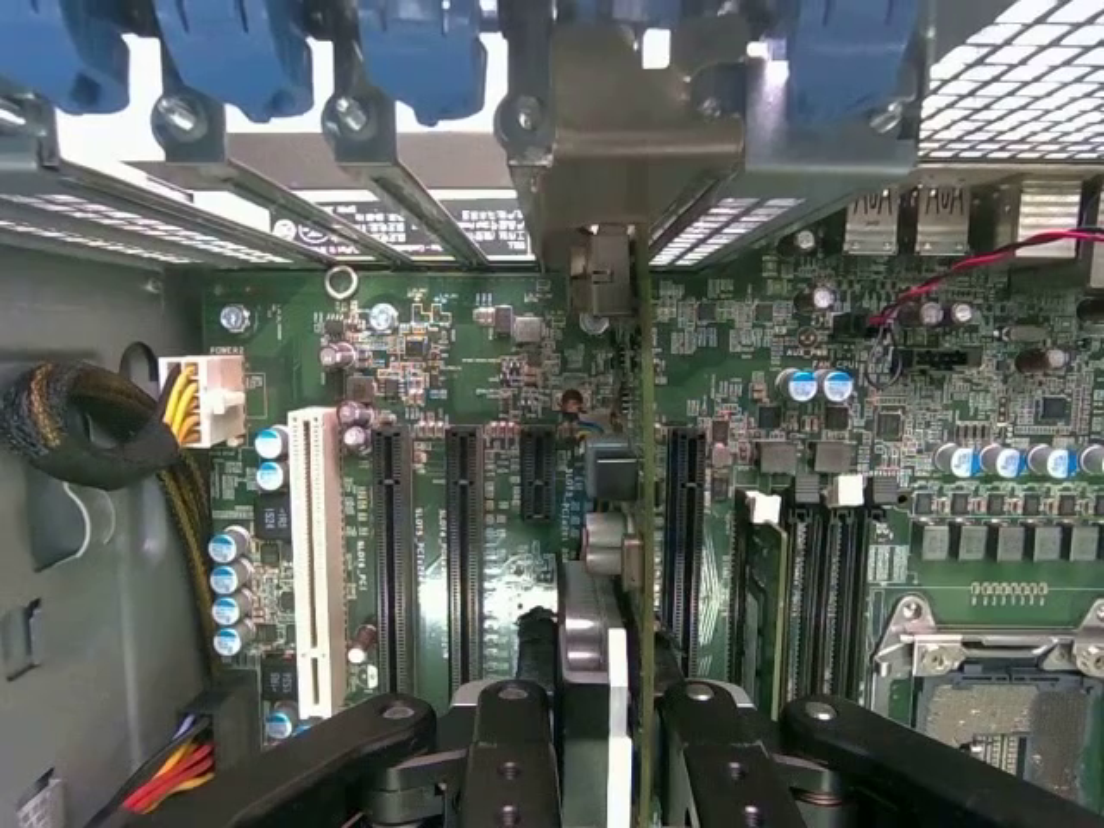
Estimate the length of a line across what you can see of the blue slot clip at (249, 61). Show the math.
Physical size: about 1.3 cm
Opposite edges: (173, 61), (311, 61)
Size in pixels = 311 - 173 = 138 px
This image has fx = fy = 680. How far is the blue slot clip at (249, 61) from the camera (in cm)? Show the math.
Depth = focal length * physical size / size in pixels = 680 * 1.3 / 138 = 6.4 cm
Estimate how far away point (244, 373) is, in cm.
18.8
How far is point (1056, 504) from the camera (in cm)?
19.0
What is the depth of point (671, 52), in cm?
7.4
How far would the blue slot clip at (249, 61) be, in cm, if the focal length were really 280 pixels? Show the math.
Depth = focal length * physical size / size in pixels = 280 * 1.3 / 138 = 2.6 cm
